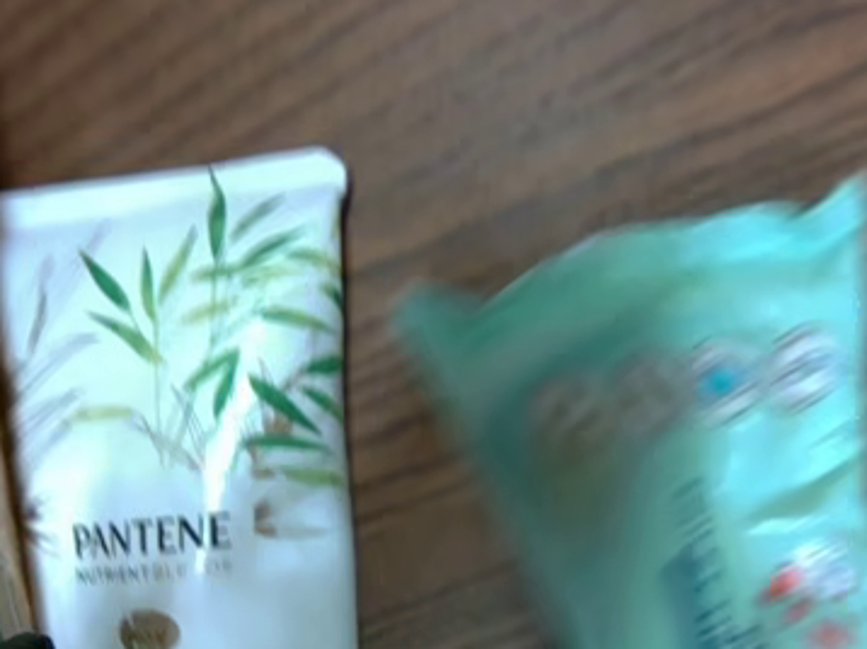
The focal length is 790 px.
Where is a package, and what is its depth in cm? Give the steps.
Position in the image: (161, 272)
Opposite edges: (22, 501), (347, 493)
Span in the image = √((347 − 22)² + (501 − 493)²) = 325 px
True span ≈ 5.9 cm
Depth = focal length × true span / span in the image = 790 × 5.9 / 325 = 14.3 cm
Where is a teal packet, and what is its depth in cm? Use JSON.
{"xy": [650, 386], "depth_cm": 14.0}
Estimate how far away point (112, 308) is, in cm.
14.4
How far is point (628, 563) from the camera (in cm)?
14.6
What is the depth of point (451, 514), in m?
0.164
